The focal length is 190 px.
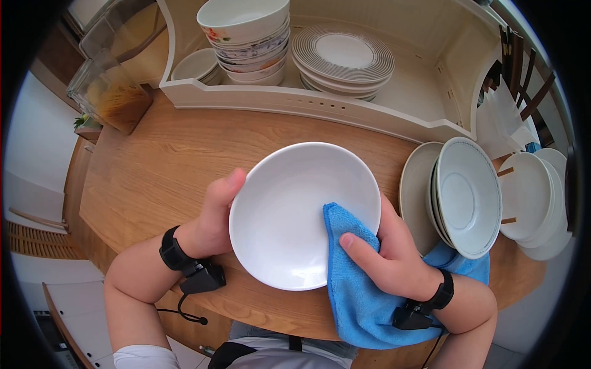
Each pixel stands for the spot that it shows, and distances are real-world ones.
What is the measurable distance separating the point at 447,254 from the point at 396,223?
131 mm

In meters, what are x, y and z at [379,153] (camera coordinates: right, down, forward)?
(0.137, -0.056, 0.273)

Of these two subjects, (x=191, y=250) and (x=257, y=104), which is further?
(x=257, y=104)

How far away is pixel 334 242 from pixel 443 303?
0.609 ft

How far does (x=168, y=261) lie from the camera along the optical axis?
182 millimetres

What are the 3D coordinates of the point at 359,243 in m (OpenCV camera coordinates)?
(0.067, 0.055, 0.176)

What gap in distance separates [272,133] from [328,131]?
8.8 cm

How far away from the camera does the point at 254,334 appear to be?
387 mm

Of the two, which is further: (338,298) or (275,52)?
(275,52)

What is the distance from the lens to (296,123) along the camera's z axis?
0.287m

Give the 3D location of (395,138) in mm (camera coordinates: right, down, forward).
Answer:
(172, -85, 277)

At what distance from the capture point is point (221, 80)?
30.0 centimetres

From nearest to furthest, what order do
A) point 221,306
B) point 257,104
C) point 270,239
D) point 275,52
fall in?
point 270,239, point 275,52, point 221,306, point 257,104

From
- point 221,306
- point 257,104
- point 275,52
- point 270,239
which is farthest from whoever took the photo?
point 257,104

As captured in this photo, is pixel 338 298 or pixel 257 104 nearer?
pixel 338 298

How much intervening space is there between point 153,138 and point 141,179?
0.087 m

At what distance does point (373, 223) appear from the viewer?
0.607 ft

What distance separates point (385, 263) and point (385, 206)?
2.35 inches

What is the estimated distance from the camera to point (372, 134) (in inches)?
10.93

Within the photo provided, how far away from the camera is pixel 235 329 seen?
42.5cm

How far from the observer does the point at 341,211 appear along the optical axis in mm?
188

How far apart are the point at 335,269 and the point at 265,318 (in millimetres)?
140

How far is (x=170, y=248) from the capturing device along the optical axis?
0.599ft
